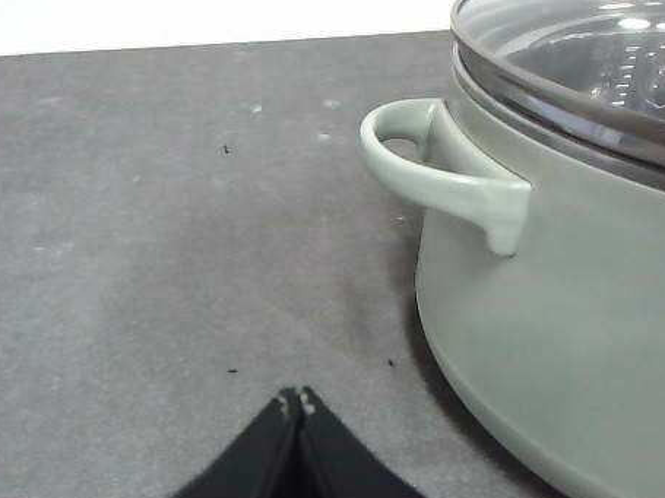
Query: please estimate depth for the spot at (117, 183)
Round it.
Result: about 46 cm
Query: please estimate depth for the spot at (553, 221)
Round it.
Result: about 19 cm
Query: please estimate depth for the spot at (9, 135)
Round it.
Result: about 54 cm
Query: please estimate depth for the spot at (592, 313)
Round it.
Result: about 19 cm
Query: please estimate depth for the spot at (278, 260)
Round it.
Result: about 38 cm
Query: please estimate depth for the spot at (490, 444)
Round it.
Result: about 27 cm
